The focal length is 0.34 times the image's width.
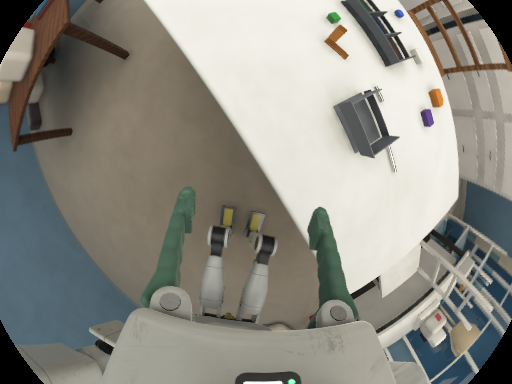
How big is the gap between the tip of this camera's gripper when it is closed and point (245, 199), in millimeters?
1030

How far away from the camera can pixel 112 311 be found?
130.4 cm

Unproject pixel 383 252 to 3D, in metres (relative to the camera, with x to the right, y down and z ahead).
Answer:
(0.480, 0.228, 0.497)

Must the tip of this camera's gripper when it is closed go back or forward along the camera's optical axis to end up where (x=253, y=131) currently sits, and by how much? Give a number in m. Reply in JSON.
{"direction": "forward", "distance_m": 0.186}

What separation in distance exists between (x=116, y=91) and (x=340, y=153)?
1.580 metres

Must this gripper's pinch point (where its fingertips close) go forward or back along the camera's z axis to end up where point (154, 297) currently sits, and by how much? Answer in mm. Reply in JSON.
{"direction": "back", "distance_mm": 121}

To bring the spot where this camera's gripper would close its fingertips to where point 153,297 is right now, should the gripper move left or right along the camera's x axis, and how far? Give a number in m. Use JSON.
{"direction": "left", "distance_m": 0.042}

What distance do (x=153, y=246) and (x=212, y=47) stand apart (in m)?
1.567

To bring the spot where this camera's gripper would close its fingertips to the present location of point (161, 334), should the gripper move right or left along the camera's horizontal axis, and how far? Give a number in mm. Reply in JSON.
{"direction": "left", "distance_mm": 27}

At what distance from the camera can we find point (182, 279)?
1458 millimetres

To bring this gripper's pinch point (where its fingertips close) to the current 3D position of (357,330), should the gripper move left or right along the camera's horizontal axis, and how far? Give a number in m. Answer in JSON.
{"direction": "right", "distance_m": 0.041}

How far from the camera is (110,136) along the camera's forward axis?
1.001 meters

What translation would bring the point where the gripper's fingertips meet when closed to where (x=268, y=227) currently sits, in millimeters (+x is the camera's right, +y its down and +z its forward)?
(96, 248, 1104)

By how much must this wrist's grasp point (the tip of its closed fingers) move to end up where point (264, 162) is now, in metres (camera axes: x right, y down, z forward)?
(0.021, -0.086, 0.209)

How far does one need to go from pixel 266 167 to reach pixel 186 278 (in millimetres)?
1564

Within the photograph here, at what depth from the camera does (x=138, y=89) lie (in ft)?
2.978

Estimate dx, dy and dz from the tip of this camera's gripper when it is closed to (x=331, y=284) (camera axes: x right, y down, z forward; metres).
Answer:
(0.046, 0.035, -0.091)

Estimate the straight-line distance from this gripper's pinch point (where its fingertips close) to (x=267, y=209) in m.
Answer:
1.065

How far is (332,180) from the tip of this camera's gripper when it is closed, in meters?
0.302

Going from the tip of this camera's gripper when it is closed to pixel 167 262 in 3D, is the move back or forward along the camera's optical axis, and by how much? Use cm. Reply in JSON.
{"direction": "back", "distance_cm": 9.7}
